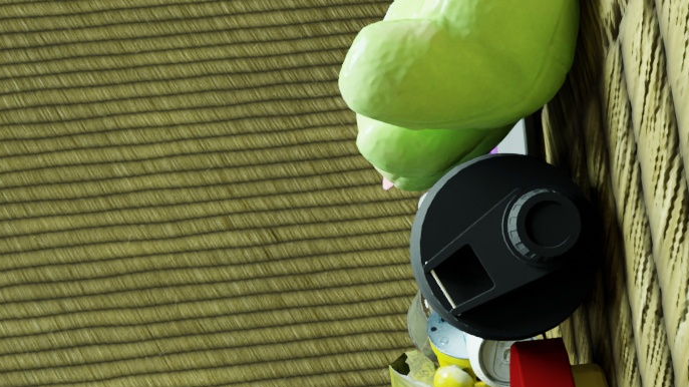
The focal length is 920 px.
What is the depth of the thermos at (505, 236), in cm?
46.4
